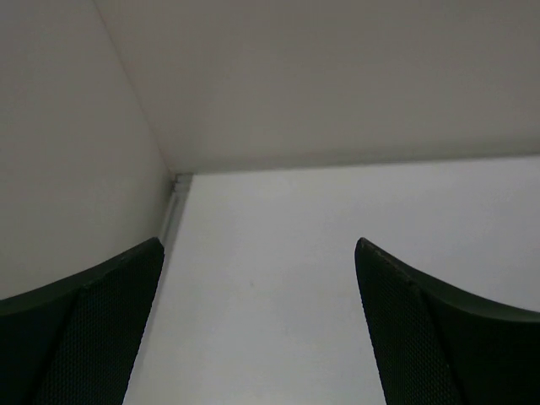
I wonder if the spot at pixel (305,88) is further away from the camera than the spot at pixel (455,260). (Y/N)
Answer:
Y
I wonder if the spot at pixel (53,169) is further away from the camera than the spot at pixel (456,155). (Y/N)
Answer:
N
I wonder if the spot at pixel (375,43) is further away from the camera than the spot at pixel (105,371). (Y/N)
Answer:
Y
Please estimate how far the spot at pixel (53,169) lies from the spot at pixel (105,371). (Unit: metres) Round it.
Answer:
It's about 0.40 m.
